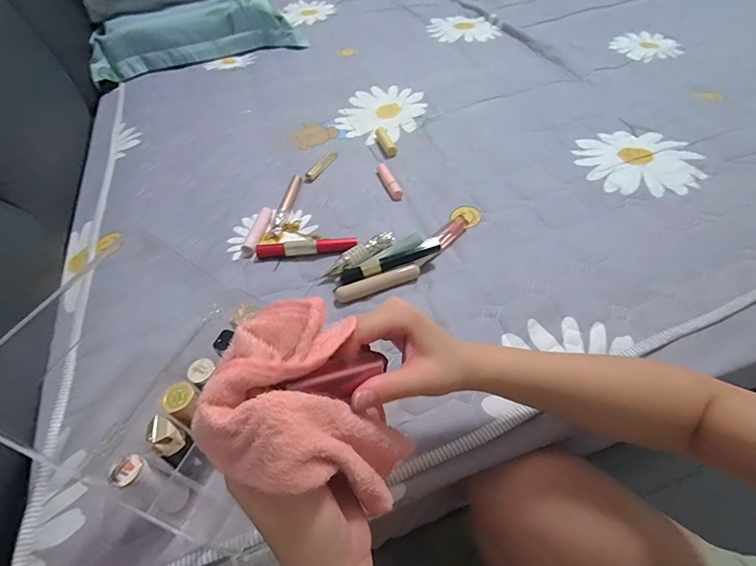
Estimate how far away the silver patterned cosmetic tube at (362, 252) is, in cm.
50.8
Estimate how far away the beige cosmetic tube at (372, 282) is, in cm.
47.2
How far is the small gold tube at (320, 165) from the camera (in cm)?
64.9
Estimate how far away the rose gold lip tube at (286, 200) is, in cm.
58.7
